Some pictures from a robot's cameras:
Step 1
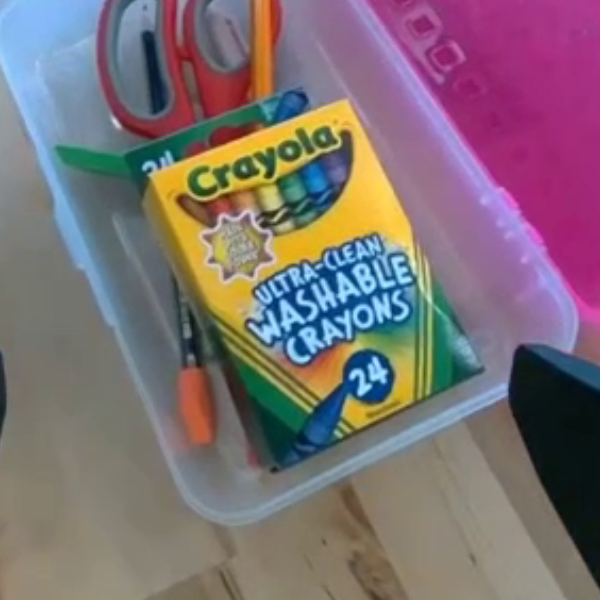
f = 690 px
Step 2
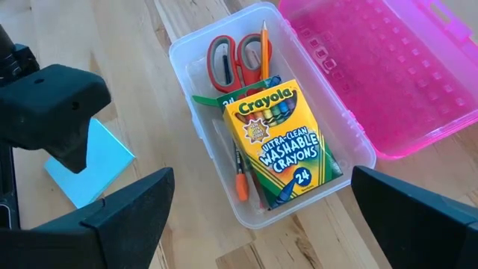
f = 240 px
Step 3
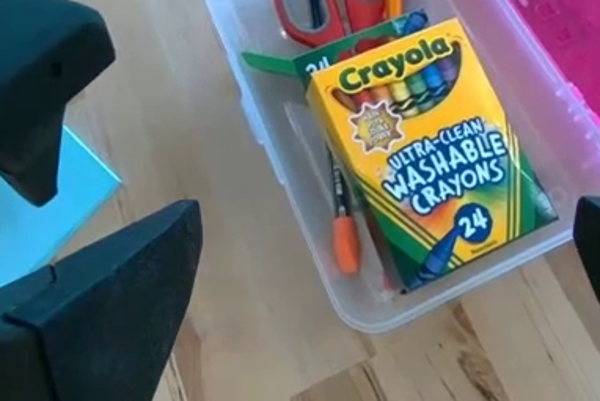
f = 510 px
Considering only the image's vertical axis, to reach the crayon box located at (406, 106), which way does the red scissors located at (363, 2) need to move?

down

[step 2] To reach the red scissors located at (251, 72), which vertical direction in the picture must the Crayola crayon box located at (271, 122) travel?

up

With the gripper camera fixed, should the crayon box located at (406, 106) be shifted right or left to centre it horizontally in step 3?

left

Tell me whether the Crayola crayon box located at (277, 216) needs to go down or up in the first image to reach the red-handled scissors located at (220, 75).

up

